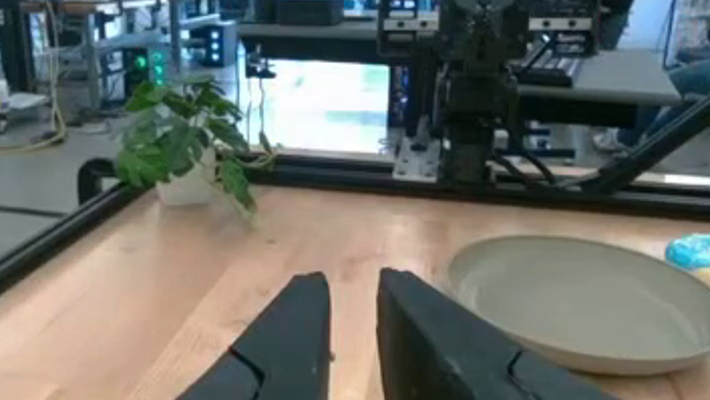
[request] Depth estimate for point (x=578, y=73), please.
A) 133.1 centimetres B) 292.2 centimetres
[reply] A
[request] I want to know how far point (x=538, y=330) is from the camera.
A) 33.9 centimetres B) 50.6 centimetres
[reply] B
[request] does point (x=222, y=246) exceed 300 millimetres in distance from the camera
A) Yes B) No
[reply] A
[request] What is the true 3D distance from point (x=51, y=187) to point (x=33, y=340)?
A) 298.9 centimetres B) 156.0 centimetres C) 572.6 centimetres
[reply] A
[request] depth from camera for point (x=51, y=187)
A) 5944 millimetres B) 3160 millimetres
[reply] B
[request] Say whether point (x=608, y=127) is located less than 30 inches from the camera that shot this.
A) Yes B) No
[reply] B
